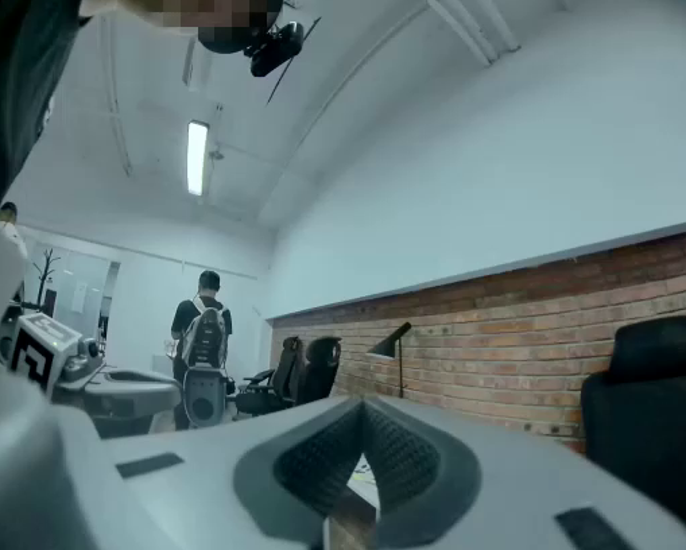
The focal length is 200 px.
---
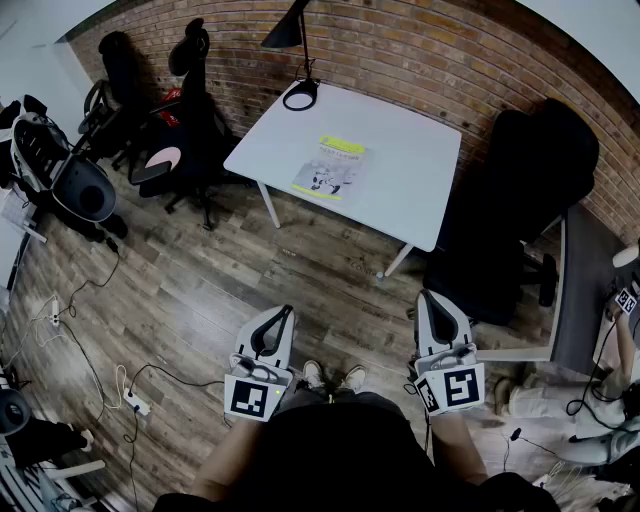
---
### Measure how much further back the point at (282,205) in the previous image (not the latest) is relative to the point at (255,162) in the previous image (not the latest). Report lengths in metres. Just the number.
0.78

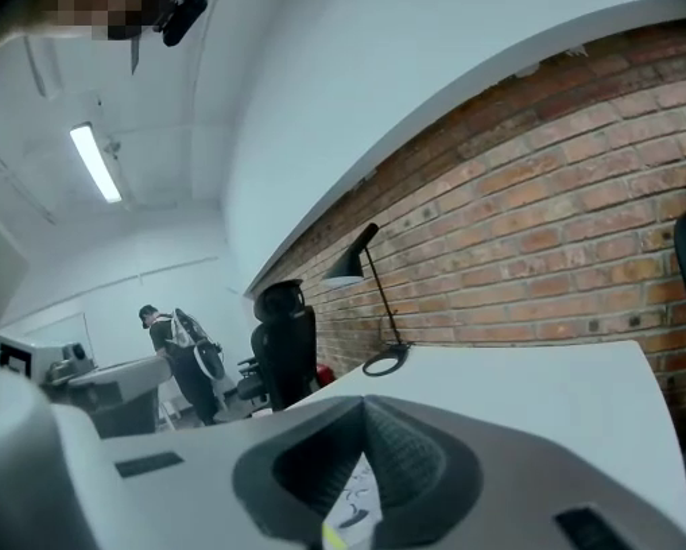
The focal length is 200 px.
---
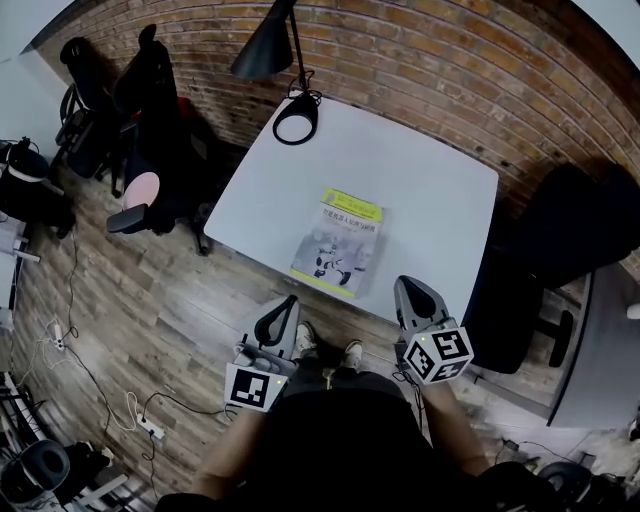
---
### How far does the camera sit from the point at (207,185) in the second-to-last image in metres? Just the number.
2.75

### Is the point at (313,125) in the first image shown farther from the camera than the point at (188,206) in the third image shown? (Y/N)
N

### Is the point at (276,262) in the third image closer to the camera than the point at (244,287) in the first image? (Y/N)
Y

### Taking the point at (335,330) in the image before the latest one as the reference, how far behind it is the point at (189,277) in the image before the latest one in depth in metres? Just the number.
1.53

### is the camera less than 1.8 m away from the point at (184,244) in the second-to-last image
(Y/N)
N

